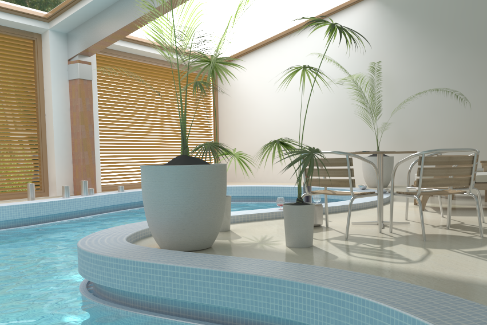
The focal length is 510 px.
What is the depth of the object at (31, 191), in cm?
821.6
